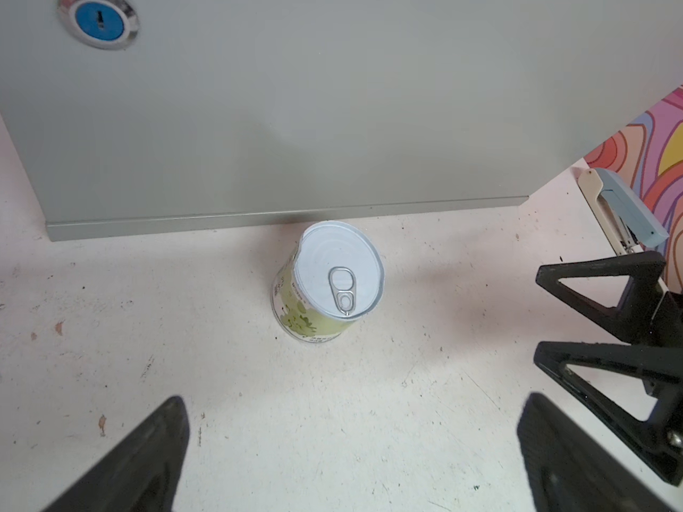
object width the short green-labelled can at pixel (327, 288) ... 6.9 cm
